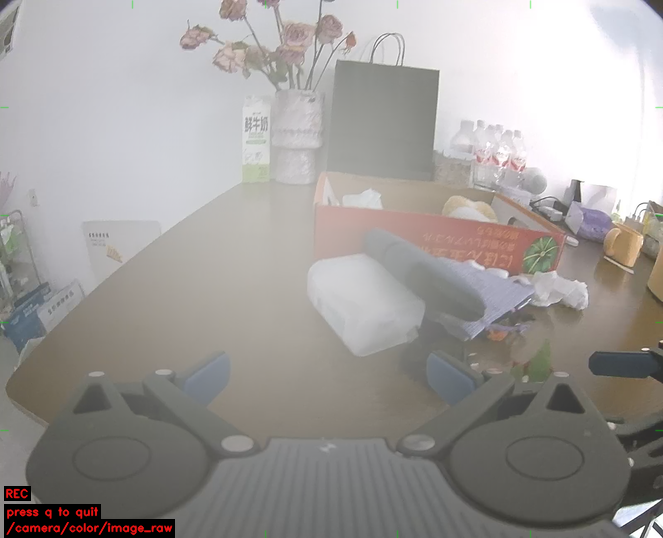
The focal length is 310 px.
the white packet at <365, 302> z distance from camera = 22 cm.
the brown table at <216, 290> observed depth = 30 cm.
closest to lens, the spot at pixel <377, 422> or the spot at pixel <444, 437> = The spot at pixel <444, 437>.
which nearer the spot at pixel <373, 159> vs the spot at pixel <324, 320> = The spot at pixel <324, 320>.
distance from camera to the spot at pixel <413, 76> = 61 cm.
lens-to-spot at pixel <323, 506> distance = 4 cm.
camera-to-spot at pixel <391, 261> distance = 23 cm.
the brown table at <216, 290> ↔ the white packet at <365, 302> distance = 16 cm.
